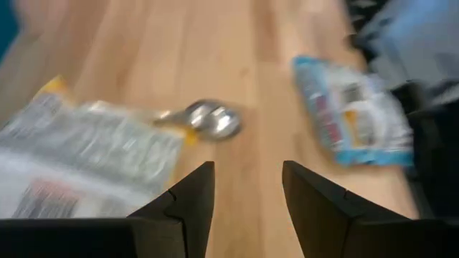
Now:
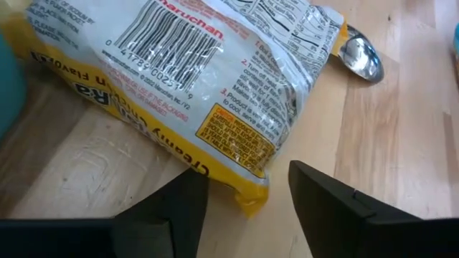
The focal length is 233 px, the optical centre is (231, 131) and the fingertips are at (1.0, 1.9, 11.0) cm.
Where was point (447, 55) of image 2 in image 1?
[293, 84]
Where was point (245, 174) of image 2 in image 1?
out of view
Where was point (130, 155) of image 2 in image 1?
out of view
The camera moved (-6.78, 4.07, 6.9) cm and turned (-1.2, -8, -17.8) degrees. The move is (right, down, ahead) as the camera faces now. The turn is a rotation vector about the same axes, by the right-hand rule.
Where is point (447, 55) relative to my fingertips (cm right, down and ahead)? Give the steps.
In image 1: (293, 84)
Lens distortion: small
Corrected for the turn = (293, 84) rotated by (1.2, 8, 17.8) degrees = (342, 104)
Parallax in x = 342 - 447 = -105 px
Pixels from centre = 342 - 231 = 111 px
Depth = (focal length * move right - pixels from centre * move ahead) / parallax = (233 * (-6.78) - 111 * 6.9) / (-105) = (-1579.74 - 765.9) / (-105) = -2345.64 / (-105) = 22.3 cm
Right of the camera ≈ 21.0 cm
Down from the camera ≈ -7.4 cm
Offset = (right, down, depth) - fingertips = (21.0, -7.4, 22.3) - (1.0, 1.9, 11.0) = (20.0, -9.3, 11.3) cm
Between the fingers? no
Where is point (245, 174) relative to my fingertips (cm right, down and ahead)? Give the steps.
In image 1: out of view, so can't triangulate
Estimated depth ≈ 8.6 cm
Right of the camera = (x - centre x) * depth / focal length = (245 - 231) * 8.6 / 233 = 0.5 cm
Down from the camera = (y - centre y) * depth / focal length = (174 - 131) * 8.6 / 233 = 1.6 cm
Offset = (right, down, depth) - fingertips = (0.5, 1.6, 8.6) - (1.0, 1.9, 11.0) = (-0.5, -0.3, -2.4) cm
Between the fingers? maybe
